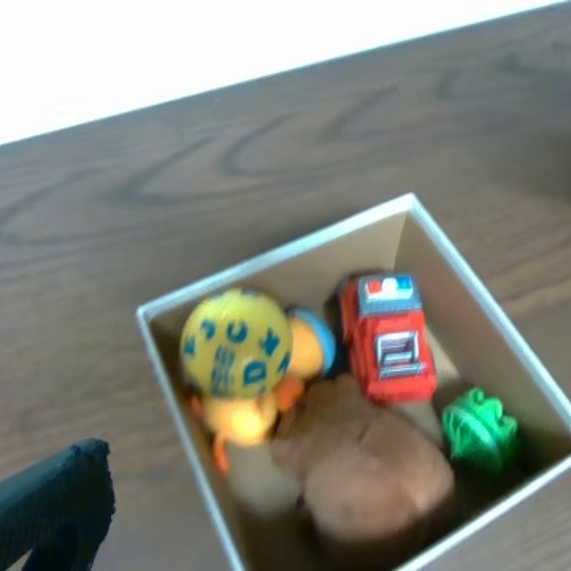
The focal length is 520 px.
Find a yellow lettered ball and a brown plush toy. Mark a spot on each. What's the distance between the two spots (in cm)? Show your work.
Yellow lettered ball: pixel (237, 333), depth: about 27.3 cm
Brown plush toy: pixel (367, 465), depth: about 26.9 cm
Difference across the image: about 9.7 cm
Depth difference = 27.3 - 26.9 = 0.4 cm
Distance = sqrt(difference across the image^2 + depth difference^2) = sqrt(9.7^2 + 0.4^2) = 9.7 cm
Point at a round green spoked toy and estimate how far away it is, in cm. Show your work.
Location: (479, 427)
Edge pixels: (453, 403), (506, 466)
Size in pixels = sqrt((506 - 453)^2 + (466 - 403)^2) = 82 px
Actual size: about 5.0 cm
Distance = focal length * actual size / size in pixels = 520 * 5.0 / 82 = 31.7 cm
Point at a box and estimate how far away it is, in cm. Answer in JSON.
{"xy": [390, 238], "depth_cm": 35.8}
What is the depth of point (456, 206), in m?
0.463
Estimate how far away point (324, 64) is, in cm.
54.8
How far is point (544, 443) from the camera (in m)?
0.304
